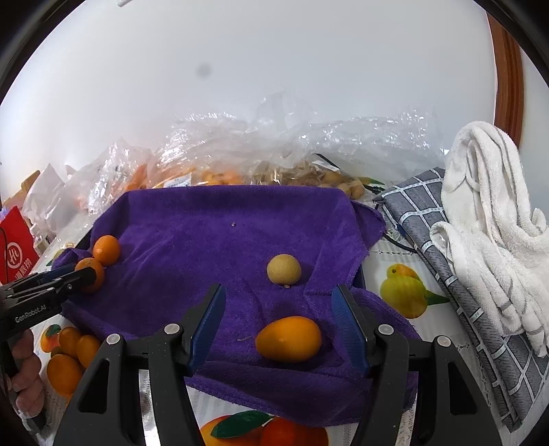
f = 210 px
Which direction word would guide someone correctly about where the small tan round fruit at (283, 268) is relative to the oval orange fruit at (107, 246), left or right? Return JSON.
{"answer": "right"}
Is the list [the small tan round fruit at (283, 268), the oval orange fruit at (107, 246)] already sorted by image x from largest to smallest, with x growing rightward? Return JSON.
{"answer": "yes"}
